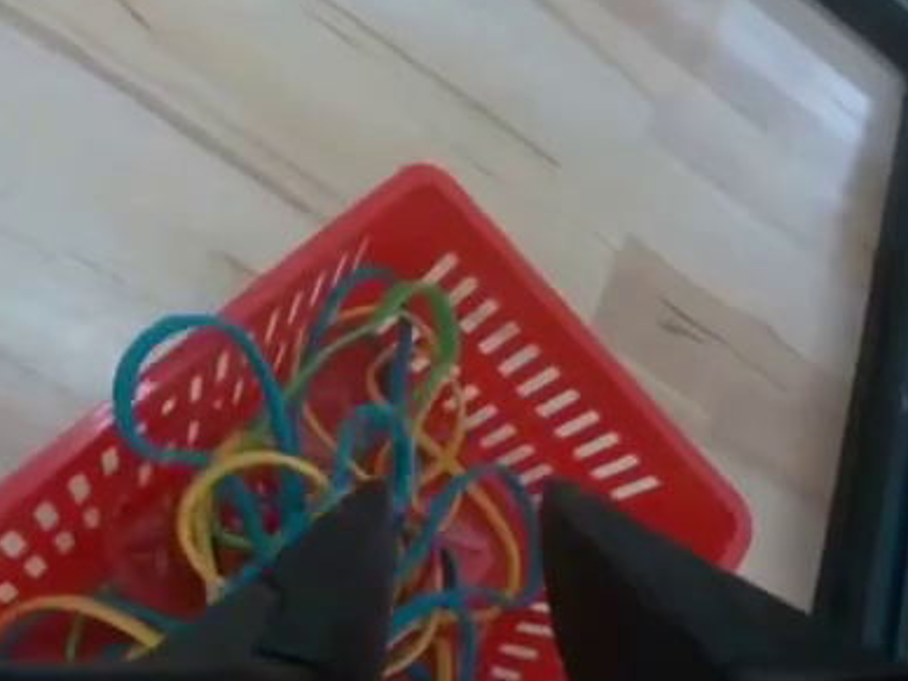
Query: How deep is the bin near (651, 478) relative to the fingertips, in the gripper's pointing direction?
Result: The bin near (651, 478): 6.4 cm.
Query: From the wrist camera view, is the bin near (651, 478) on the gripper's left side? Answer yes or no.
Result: no
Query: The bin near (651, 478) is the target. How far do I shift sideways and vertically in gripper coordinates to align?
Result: Move 5.0 cm to the right and 3.0 cm down.
